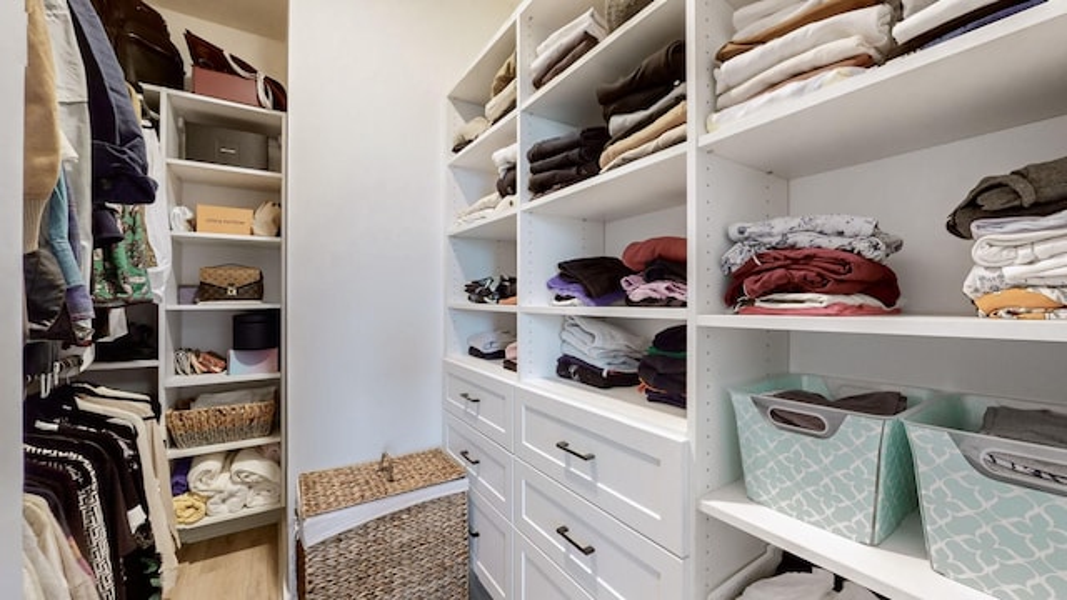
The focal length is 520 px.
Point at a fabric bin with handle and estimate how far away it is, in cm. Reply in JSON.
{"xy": [827, 455], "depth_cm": 82.4}
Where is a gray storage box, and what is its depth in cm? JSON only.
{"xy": [225, 145], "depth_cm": 201.3}
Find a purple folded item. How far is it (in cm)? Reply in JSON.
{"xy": [581, 292], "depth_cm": 136.0}
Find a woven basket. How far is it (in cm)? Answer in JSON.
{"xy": [220, 424], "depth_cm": 195.3}
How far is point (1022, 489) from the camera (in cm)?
65.9
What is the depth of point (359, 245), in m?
1.76
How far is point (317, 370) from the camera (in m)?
1.69
